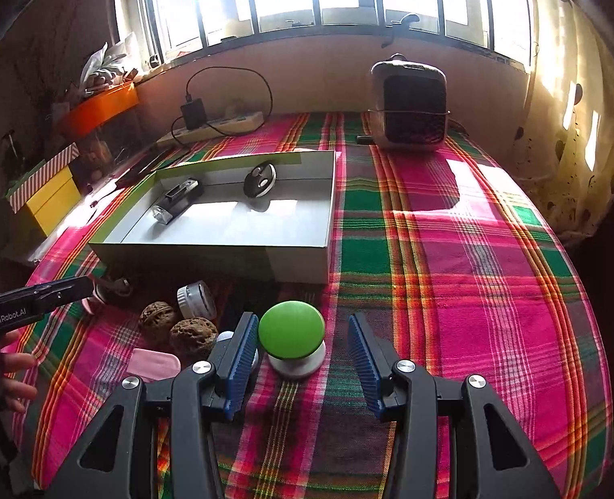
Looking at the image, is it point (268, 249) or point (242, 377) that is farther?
point (268, 249)

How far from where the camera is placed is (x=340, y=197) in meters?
0.25

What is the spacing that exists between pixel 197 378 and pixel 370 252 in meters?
0.15

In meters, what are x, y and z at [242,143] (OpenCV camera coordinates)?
(-0.115, -0.191, 0.406)

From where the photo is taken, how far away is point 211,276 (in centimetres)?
18.3

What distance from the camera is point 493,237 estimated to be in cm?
18.7

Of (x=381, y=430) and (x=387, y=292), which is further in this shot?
(x=387, y=292)

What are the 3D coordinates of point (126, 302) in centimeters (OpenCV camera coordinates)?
(-15.8, 4.6, 17.3)

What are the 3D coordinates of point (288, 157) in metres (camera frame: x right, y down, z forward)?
(-0.020, -0.101, 0.259)

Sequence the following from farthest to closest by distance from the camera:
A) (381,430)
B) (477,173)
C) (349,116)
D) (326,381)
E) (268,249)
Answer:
(349,116)
(477,173)
(268,249)
(326,381)
(381,430)

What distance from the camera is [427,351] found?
0.13m

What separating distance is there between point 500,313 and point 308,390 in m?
0.14

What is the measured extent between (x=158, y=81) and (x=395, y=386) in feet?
2.56

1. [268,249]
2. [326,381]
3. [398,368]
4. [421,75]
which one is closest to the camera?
[398,368]

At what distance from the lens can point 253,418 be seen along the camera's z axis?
0.11 metres

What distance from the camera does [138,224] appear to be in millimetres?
256

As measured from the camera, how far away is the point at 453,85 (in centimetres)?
41.0

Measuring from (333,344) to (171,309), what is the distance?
4.30 inches

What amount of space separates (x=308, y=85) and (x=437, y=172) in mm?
381

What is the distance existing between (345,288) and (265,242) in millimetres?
81

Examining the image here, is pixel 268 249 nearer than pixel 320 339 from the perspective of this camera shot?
No

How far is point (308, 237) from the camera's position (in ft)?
0.68

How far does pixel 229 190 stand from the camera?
277 mm
